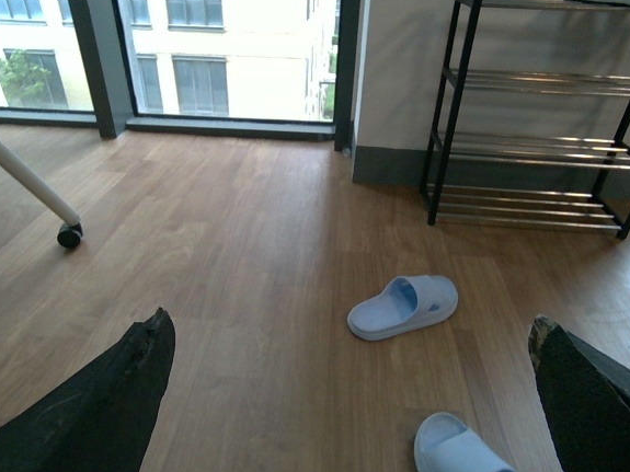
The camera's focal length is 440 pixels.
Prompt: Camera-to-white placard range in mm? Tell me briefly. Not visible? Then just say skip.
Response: skip

Prompt: Locate the black caster with one point. Not visible? Then just say skip.
Response: (68, 234)

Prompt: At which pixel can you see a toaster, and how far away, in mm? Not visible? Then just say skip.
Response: skip

